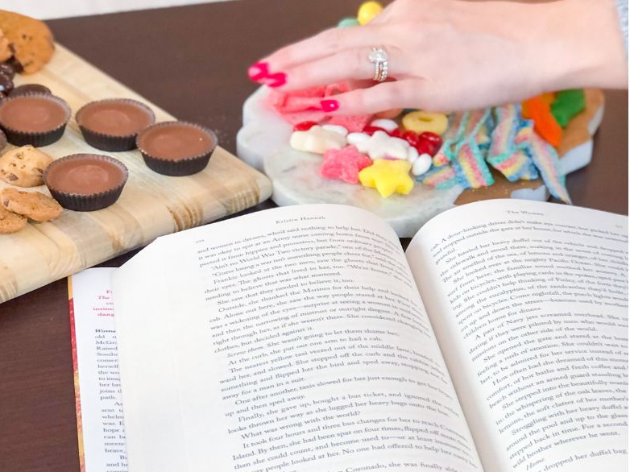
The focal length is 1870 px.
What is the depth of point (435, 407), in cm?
87.7
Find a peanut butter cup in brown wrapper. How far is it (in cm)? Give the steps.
Position in the image: (85, 181)
Endpoints: (43, 180), (126, 181)
Size in pixels = √((126 - 43)² + (181 - 180)²) = 83 px
Physical size ≈ 4.5 cm
Depth = focal length · physical size / size in pixels = 1870 · 4.5 / 83 = 101.4 cm
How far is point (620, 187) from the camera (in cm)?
108.2
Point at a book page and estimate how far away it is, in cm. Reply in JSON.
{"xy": [288, 387], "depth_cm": 87.4}
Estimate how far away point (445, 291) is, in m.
0.958
